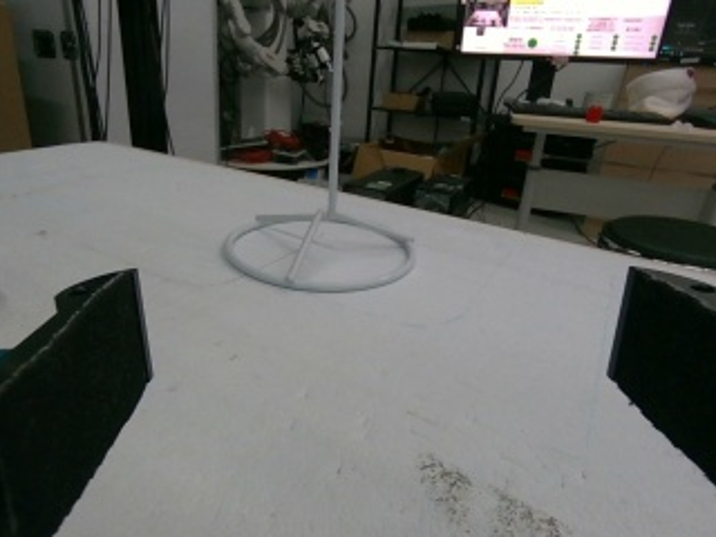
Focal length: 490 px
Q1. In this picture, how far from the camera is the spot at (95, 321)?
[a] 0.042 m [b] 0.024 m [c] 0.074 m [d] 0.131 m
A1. [c]

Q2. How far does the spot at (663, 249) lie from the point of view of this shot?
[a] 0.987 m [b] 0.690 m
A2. [a]

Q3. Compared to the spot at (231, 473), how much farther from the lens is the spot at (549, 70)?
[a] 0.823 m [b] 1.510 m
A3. [b]

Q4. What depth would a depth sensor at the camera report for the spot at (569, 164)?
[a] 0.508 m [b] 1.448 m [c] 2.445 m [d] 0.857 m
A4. [c]

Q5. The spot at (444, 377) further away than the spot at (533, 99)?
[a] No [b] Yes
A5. [a]

